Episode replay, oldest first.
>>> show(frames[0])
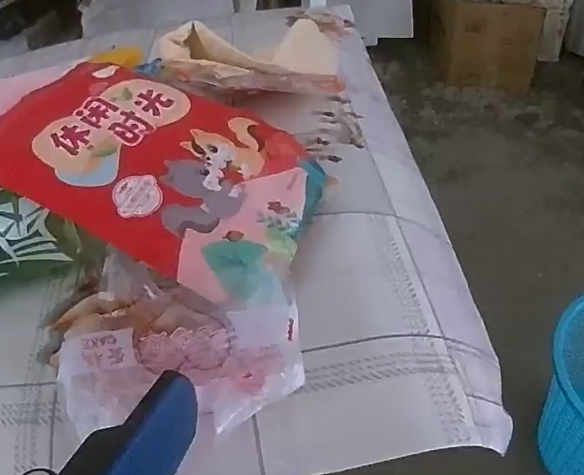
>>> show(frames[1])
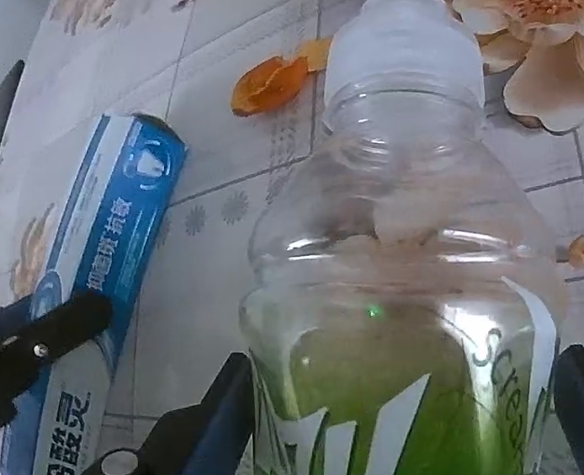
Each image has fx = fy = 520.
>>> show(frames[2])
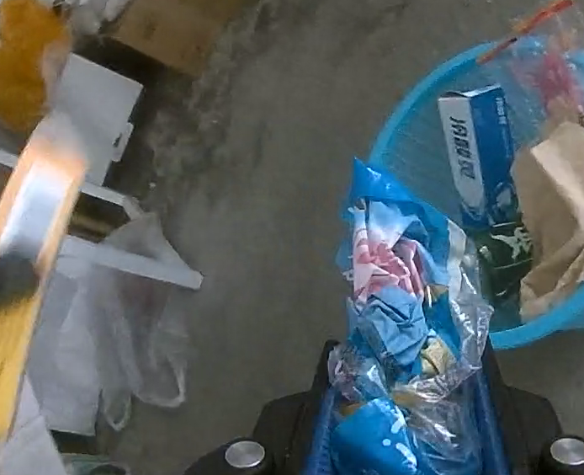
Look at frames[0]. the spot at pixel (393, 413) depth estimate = 8.3 in
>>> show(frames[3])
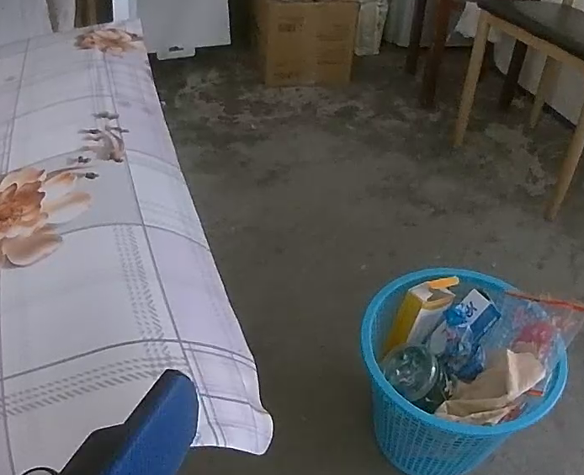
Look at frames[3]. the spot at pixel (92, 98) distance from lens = 17.5 in
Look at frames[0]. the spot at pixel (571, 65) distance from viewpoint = 63.1 in
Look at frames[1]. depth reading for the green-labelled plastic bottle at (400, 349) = 3.3 in
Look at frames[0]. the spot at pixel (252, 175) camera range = 10.9 in
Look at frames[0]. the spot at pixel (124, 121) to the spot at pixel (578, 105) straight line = 58.8 in
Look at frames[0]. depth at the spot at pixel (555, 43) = 62.3 in
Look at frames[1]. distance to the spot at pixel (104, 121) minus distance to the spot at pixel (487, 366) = 6.3 in
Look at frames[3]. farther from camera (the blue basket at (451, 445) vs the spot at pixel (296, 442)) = the spot at pixel (296, 442)
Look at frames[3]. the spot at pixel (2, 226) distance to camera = 12.2 in
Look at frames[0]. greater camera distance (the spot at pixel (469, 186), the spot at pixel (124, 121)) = the spot at pixel (469, 186)
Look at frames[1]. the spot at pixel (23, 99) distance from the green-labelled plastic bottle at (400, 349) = 21.2 in
